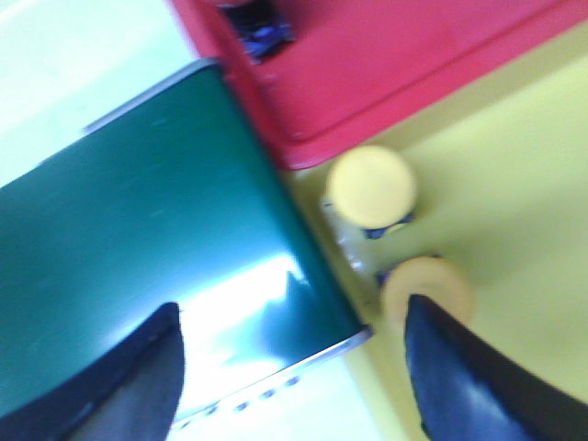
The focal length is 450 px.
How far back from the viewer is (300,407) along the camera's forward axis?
27.4cm

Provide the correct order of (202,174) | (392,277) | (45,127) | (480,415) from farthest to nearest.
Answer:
(45,127), (202,174), (392,277), (480,415)

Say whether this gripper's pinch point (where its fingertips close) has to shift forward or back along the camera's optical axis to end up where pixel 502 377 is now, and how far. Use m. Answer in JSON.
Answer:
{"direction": "back", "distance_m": 0.040}

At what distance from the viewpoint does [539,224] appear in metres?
0.260

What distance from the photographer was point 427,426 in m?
0.101

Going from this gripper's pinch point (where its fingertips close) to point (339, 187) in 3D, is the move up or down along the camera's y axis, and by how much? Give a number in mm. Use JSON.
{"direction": "up", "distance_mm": 42}

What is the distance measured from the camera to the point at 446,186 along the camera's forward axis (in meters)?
0.271

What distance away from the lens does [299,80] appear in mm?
289

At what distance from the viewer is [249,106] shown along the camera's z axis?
0.265 metres

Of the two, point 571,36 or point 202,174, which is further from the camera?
point 571,36

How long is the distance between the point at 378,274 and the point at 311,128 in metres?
0.099

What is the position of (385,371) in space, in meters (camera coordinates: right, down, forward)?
(0.054, 0.093, 0.263)

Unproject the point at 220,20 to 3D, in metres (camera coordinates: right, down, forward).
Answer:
(-0.046, -0.123, 0.296)

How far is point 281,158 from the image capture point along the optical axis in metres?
0.259

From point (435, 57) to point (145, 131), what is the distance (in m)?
0.175

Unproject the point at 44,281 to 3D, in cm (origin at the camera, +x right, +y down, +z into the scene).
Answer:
(-12.5, 3.6, 23.2)

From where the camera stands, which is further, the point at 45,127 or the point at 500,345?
the point at 45,127

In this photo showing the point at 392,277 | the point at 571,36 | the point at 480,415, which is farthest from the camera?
the point at 571,36

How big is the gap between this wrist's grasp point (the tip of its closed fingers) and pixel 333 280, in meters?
0.099

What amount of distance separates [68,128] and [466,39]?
0.875 ft

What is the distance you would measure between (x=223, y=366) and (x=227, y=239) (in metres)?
0.060

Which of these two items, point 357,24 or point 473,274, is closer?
point 473,274

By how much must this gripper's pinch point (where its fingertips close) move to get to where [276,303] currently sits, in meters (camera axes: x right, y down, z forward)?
(-0.010, 0.012, 0.097)

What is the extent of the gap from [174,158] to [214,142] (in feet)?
0.072

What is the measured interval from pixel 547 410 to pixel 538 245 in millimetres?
219

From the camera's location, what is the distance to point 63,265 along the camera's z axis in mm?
231

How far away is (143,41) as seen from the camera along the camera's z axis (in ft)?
1.027
